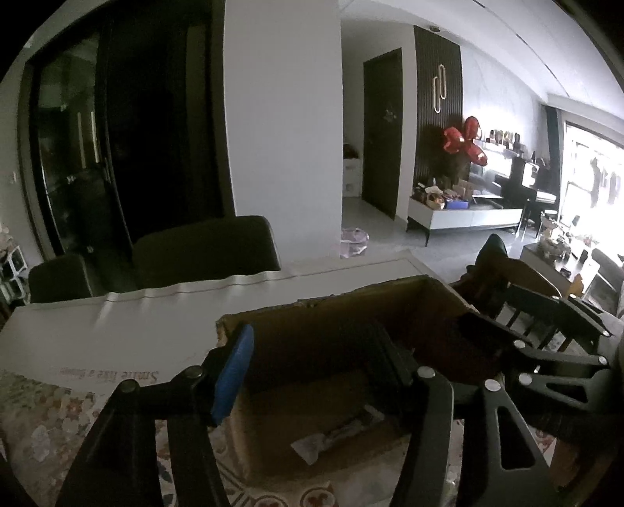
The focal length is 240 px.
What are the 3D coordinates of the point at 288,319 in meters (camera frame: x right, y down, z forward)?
(-0.019, 0.050, 0.218)

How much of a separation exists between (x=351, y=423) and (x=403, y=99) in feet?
8.892

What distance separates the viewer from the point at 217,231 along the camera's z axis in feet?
1.736

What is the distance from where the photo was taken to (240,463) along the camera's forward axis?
99 mm

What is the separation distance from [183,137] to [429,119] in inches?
85.00

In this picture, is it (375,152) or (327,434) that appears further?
(375,152)

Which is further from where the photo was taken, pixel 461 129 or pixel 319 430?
pixel 461 129

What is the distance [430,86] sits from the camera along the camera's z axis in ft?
5.350

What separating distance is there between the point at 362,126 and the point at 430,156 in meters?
1.306

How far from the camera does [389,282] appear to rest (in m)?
0.241

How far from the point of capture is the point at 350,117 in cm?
312.2

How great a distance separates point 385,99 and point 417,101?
2.153 feet

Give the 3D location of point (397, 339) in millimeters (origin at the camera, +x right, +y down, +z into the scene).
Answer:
(120, 100, 299)

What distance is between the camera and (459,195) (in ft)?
6.706

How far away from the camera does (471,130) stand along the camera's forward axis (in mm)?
1845

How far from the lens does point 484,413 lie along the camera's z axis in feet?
0.159

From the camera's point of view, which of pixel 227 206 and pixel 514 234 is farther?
pixel 514 234

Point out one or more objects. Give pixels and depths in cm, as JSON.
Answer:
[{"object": "open brown cardboard box", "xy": [343, 351], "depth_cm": 27.2}, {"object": "pale crinkled wrapper", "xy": [335, 437], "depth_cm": 21.7}, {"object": "table", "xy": [117, 332], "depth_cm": 35.9}]
